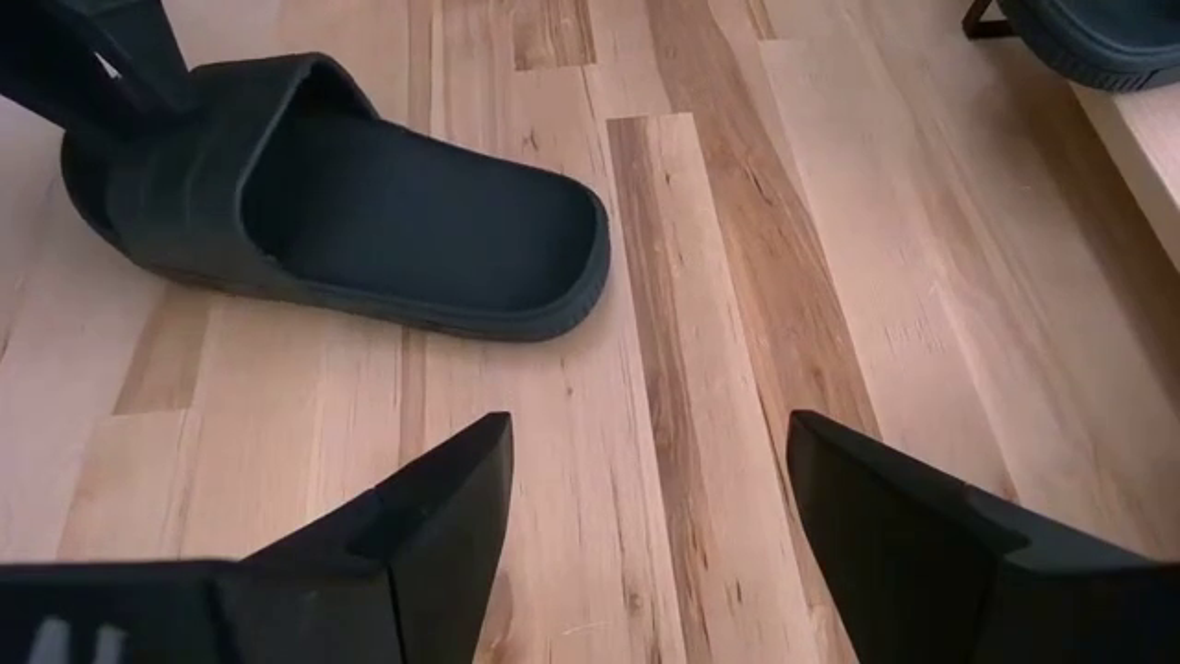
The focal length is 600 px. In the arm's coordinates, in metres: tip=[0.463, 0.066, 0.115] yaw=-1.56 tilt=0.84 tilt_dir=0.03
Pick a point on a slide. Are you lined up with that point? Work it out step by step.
Slide: pixel (353, 192)
Where the gripper would land if lowered vertically: (642, 540)
Gap right in the image ≈ -0.120 m
Gap up in the image ≈ 0.136 m
Image right, in the arm's axes = (cos(yaw), sin(yaw)) = (cos(-1.56), sin(-1.56)) = (0.011, -1.000)
Image up, in the arm's axes = (-sin(yaw), cos(yaw)) = (1.000, 0.011)
Move = gap right · image right + gap up · image up = -0.120 · (0.011, -1.000) + 0.136 · (1.000, 0.011) = (0.135, 0.121) m
Goal = tip + move = (0.463, 0.066) + (0.135, 0.121) = (0.598, 0.187) m
Distance to move = √(0.135² + 0.121²) = 0.181 m
Lined up (within 0.02 m)? 0.181 ≥ 0.02, so no
